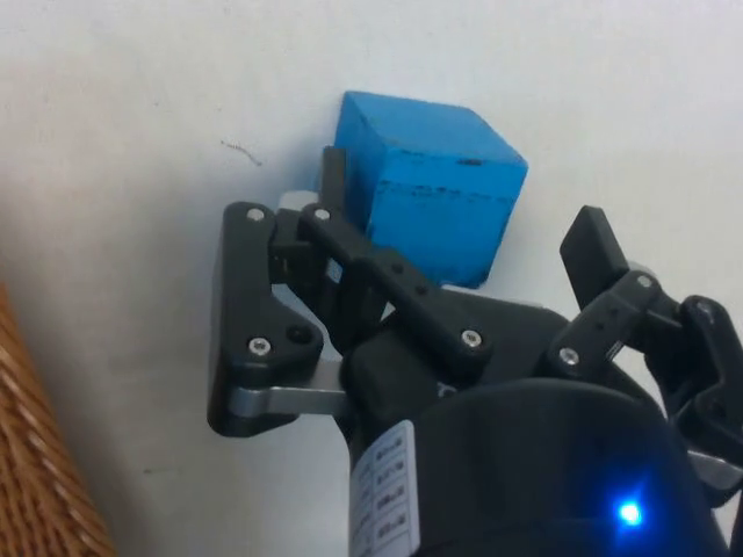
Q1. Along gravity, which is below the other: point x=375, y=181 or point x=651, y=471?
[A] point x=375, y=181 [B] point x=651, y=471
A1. [A] point x=375, y=181

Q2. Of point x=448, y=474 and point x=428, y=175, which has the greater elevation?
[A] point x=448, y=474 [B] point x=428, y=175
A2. [A] point x=448, y=474

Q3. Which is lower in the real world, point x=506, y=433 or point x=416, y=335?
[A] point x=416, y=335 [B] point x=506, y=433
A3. [A] point x=416, y=335

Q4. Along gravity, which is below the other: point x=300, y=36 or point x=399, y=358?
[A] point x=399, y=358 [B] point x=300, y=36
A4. [B] point x=300, y=36

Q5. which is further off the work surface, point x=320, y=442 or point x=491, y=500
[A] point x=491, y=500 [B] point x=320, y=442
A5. [A] point x=491, y=500

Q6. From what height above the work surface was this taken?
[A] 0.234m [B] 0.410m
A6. [A] 0.234m

